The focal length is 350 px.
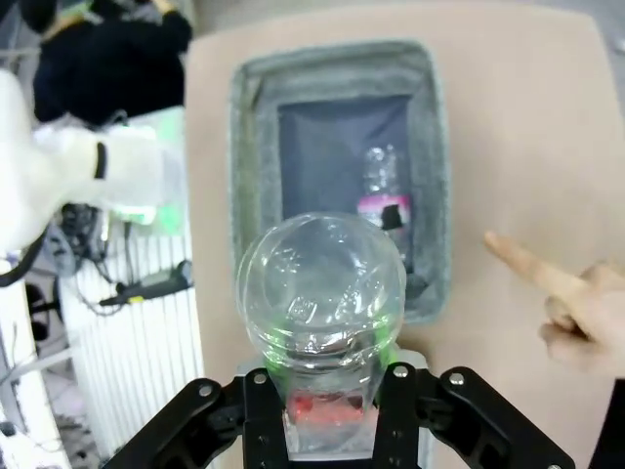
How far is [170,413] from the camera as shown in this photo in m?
0.090

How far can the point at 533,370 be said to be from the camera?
368 millimetres

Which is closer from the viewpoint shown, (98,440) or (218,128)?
(218,128)

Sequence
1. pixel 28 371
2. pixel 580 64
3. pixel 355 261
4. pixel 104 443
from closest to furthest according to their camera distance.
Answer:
1. pixel 355 261
2. pixel 580 64
3. pixel 28 371
4. pixel 104 443

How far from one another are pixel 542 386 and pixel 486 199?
0.253 metres

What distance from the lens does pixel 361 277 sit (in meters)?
0.104

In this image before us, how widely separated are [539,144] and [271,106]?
33.3 centimetres

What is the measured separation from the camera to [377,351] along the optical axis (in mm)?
100

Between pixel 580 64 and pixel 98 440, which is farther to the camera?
pixel 98 440

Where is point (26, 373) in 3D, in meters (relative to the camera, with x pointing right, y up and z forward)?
(-0.666, -0.308, 0.609)

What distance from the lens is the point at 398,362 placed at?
111 millimetres

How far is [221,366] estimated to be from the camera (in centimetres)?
47.2

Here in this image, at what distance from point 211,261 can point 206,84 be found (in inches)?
9.70

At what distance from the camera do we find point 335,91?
0.402 metres

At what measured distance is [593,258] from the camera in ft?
1.120

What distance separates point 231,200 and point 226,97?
17.6 centimetres

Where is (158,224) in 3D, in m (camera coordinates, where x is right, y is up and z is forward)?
(-0.285, 0.035, 0.636)

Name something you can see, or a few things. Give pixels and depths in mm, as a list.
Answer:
- cup [322,294]: 103 mm
- bottle [383,205]: 352 mm
